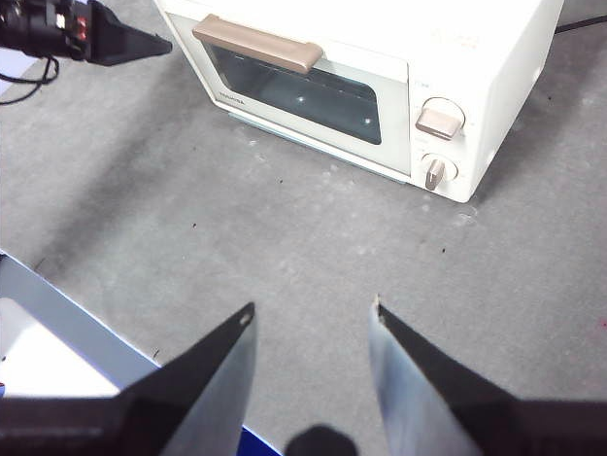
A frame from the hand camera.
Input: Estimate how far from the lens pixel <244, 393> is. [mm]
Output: 110 mm
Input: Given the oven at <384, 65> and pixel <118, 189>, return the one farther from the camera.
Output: pixel <118, 189>
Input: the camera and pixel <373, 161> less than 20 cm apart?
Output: no
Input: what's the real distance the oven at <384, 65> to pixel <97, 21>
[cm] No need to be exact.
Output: 30 cm
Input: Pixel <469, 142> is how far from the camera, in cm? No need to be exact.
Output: 37 cm
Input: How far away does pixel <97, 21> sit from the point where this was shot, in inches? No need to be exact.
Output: 18 in
